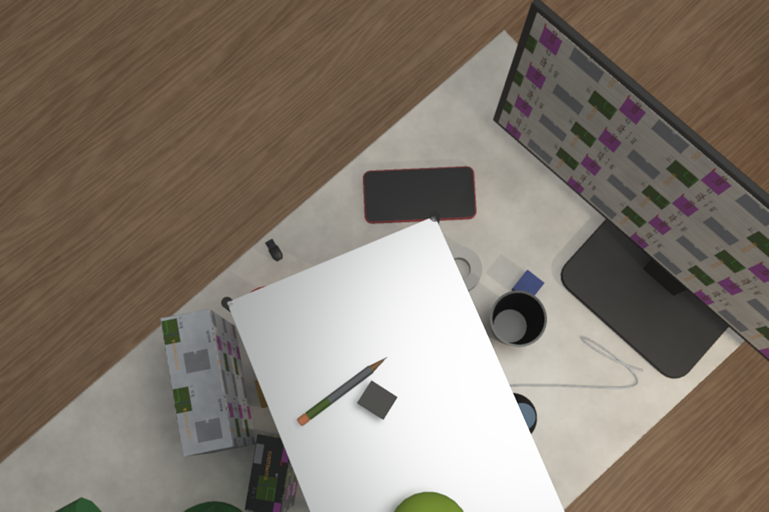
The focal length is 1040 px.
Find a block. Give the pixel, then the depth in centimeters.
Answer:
(529, 283), 141.0 centimeters

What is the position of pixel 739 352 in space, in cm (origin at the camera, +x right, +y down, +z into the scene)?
(75.4, 20.5, 220.9)

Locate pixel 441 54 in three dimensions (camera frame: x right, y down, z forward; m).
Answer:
(0.128, -0.450, 2.322)

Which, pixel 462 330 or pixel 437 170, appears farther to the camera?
pixel 437 170

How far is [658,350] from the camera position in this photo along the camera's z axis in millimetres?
1404

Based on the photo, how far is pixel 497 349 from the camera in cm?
141.6

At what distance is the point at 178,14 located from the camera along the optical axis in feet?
7.683

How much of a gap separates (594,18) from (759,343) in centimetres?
123.8

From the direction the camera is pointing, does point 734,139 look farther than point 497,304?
Yes

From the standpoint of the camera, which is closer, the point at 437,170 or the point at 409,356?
the point at 409,356

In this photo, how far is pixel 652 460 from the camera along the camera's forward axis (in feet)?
7.129

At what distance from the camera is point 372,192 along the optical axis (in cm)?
144.4

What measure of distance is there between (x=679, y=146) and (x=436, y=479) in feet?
1.308

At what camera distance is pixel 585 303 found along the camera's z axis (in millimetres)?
1415

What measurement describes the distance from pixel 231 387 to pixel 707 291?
59.2 centimetres

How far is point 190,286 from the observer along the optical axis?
7.346 ft

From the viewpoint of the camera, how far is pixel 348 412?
86.8cm

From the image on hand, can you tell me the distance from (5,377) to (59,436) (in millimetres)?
890
